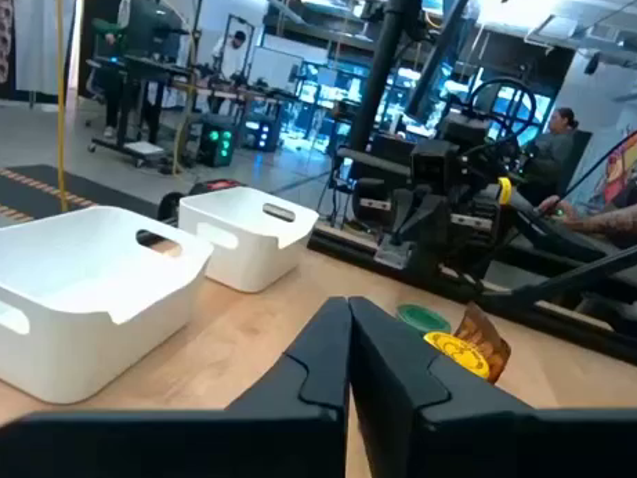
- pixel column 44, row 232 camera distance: 0.4m.
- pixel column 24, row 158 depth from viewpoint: 3.5m.
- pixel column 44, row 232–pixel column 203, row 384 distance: 0.2m.
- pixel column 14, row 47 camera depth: 4.9m.
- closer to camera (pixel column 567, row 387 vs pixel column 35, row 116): Pixel column 567, row 387.
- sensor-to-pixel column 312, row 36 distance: 5.3m.
